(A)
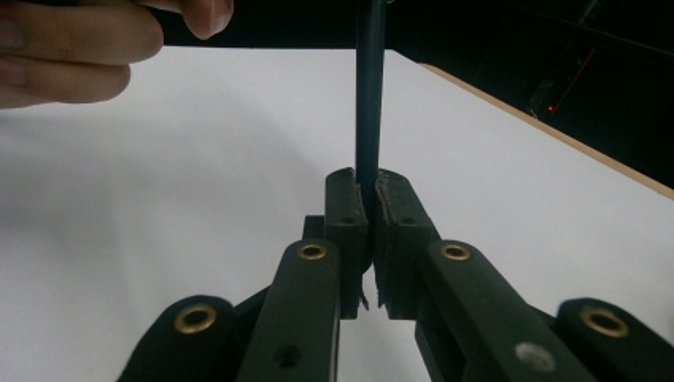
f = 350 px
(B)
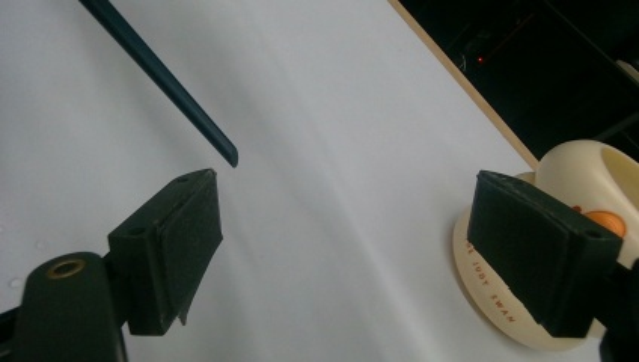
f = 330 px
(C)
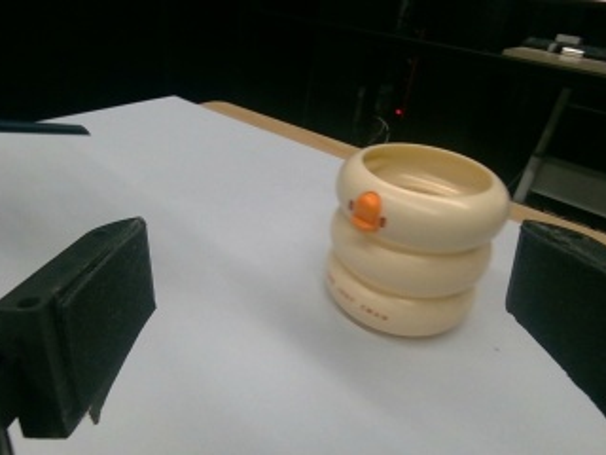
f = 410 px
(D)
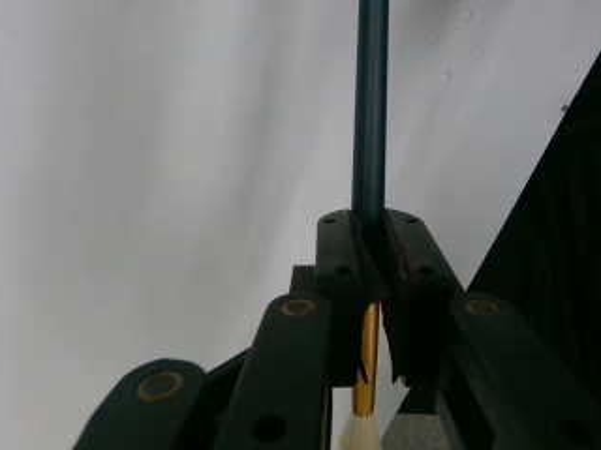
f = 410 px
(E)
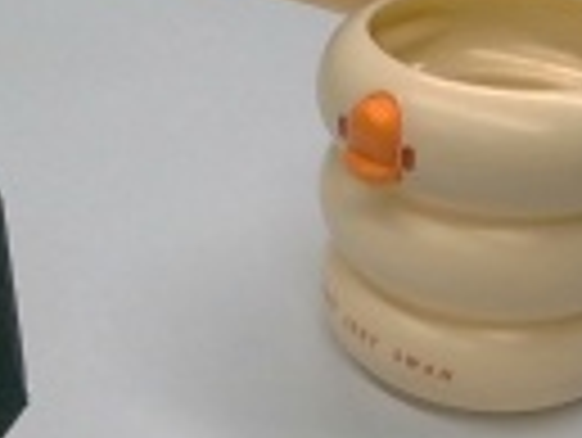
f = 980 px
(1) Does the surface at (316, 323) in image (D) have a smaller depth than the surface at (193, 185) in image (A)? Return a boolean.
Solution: true
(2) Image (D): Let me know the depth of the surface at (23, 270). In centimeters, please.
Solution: 17.6 centimeters
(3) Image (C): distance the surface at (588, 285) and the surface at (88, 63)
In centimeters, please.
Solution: 143.5 centimeters
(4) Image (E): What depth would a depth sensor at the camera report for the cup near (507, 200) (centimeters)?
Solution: 22.9 centimeters
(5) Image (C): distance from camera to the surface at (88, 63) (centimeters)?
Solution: 122.3 centimeters
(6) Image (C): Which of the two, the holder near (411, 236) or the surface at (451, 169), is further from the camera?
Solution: the surface at (451, 169)
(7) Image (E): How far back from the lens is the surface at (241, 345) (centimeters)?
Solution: 30.6 centimeters
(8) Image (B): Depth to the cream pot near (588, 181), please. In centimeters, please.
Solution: 15.4 centimeters
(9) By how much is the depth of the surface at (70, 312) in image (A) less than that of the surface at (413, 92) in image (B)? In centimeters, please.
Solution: 20.7 centimeters
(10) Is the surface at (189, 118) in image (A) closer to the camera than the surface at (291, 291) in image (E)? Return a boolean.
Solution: true
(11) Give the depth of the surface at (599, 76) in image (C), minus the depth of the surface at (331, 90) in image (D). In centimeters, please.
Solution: 76.4 centimeters
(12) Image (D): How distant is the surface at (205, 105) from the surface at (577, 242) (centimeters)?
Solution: 24.0 centimeters
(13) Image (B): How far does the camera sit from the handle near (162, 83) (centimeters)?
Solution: 11.0 centimeters
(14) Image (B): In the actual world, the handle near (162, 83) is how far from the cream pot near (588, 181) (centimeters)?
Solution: 18.9 centimeters
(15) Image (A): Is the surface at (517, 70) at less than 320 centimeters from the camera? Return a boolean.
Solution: true
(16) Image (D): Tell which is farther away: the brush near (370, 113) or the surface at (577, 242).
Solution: the surface at (577, 242)
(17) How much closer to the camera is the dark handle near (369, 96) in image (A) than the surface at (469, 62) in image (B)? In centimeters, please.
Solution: 177.0 centimeters
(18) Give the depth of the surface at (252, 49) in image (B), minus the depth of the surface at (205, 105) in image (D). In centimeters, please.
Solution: 10.0 centimeters
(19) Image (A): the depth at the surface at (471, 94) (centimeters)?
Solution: 46.3 centimeters
